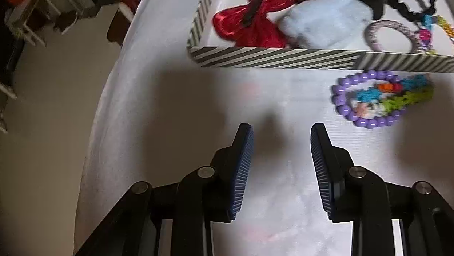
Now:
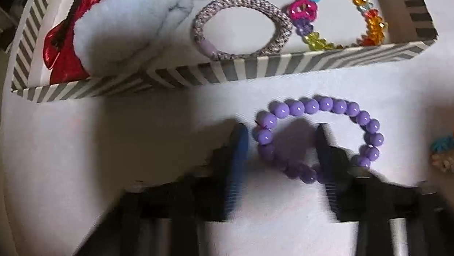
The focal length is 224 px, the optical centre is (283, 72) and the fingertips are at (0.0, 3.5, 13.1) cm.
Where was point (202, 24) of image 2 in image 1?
[375, 34]
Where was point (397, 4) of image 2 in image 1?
out of view
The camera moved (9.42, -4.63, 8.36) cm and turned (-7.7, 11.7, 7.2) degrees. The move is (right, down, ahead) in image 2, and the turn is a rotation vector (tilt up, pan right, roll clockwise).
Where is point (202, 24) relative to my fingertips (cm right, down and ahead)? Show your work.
Same point in image 1: (375, 34)
Lens distortion: too large to triangulate
Depth by eye ~ 14.1 cm
Right of the camera ~ -5.4 cm
Down from the camera ~ -3.2 cm
Offset = (right, down, depth) - fingertips = (-5.4, -3.2, 14.1) - (0.0, 3.5, 13.1) = (-5.4, -6.7, 1.0) cm
Between the fingers? no
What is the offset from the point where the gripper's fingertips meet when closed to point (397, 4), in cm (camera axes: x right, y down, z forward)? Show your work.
Same point in image 1: out of view, so can't triangulate
Depth by eye ~ 15.6 cm
Right of the camera ~ 9.1 cm
Down from the camera ~ -5.4 cm
Offset = (right, down, depth) - fingertips = (9.1, -5.4, 15.6) - (0.0, 3.5, 13.1) = (9.1, -8.9, 2.5) cm
Between the fingers? no
